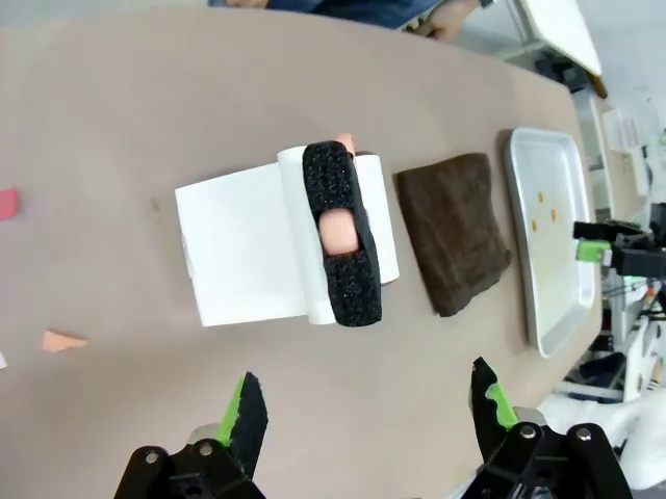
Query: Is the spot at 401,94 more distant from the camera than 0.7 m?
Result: no
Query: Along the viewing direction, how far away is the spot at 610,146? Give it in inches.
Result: roughly 58.5 in
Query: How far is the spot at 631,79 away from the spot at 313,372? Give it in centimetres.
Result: roughly 390.3 cm
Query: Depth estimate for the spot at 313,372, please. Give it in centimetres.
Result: roughly 31.6 cm
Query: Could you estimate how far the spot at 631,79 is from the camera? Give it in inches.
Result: roughly 95.7 in
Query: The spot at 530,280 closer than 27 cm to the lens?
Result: no
